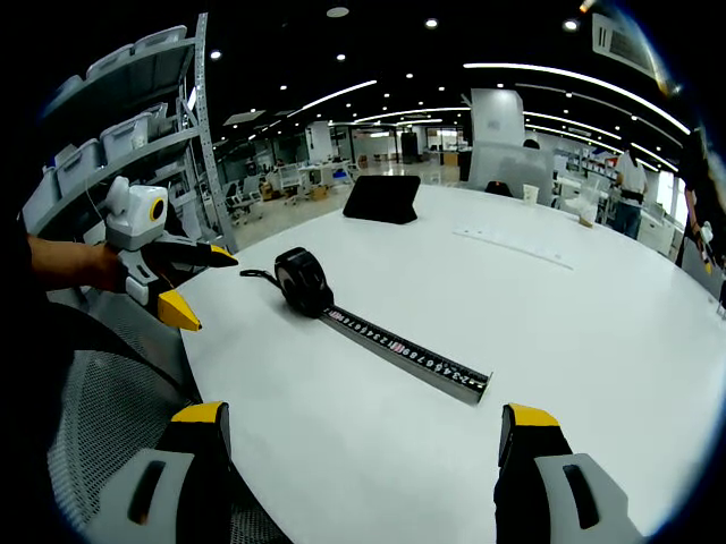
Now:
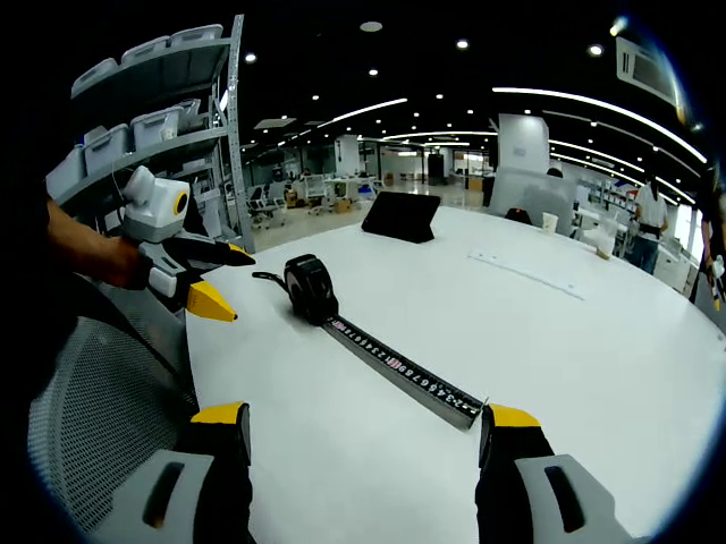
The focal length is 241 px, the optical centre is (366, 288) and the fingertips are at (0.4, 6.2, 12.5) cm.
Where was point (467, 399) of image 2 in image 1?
[473, 375]
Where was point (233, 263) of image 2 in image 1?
[216, 264]
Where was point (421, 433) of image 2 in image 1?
[432, 412]
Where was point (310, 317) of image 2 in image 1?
[305, 310]
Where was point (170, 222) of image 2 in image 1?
[147, 229]
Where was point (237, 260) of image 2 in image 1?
[219, 261]
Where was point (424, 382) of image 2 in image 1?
[429, 363]
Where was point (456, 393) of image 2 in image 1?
[462, 370]
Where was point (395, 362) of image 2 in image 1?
[398, 346]
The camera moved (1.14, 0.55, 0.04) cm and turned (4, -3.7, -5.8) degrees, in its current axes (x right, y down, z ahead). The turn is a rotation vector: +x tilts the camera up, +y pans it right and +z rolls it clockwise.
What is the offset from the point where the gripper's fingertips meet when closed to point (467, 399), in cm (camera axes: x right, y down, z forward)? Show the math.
In image 1: (473, 375)
Lens distortion: too large to triangulate
Estimated depth ≈ 18.4 cm
Right of the camera ≈ 9.1 cm
Down from the camera ≈ 9.9 cm
Offset = (right, down, depth) − fingertips = (9.1, 9.9, 18.4) − (0.4, 6.2, 12.5) = (8.7, 3.7, 5.9) cm
If I closed now, would that point be between the fingertips? no
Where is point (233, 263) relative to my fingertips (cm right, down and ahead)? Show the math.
In image 1: (216, 264)
Lens distortion: too large to triangulate
Estimated depth ≈ 28.7 cm
Right of the camera ≈ -17.9 cm
Down from the camera ≈ -3.4 cm
Offset = (right, down, depth) − fingertips = (-17.9, -3.4, 28.7) − (0.4, 6.2, 12.5) = (-18.3, -9.6, 16.2) cm
If I closed now, would that point be between the fingertips? no
